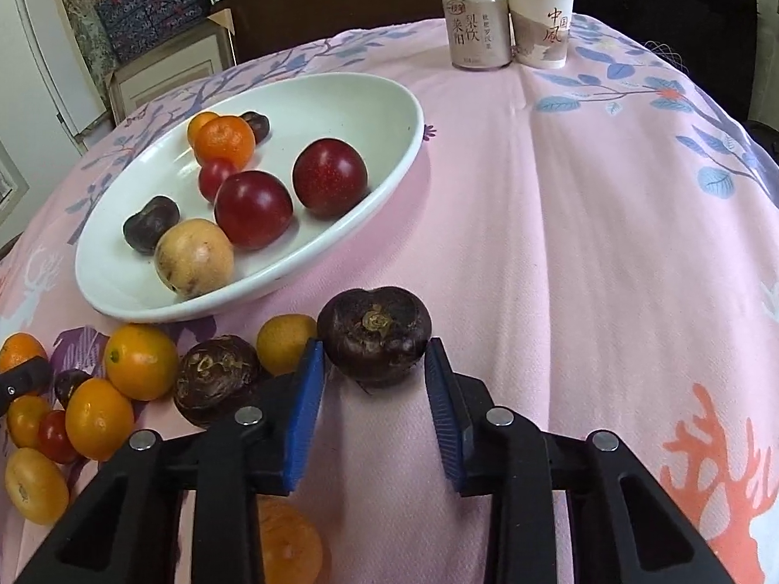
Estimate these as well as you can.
Which direction, right or left, would you tug the paper cup to get it farther from the middle of the image?
=> right
To bring the camera into contact with one of the dark purple fruit at pixel (x=374, y=335) or the paper cup, which needs less travel?
=> the dark purple fruit
Suppose the paper cup moved straight down the image without any sideways drift. Would it end up in the right half of the frame?
=> yes
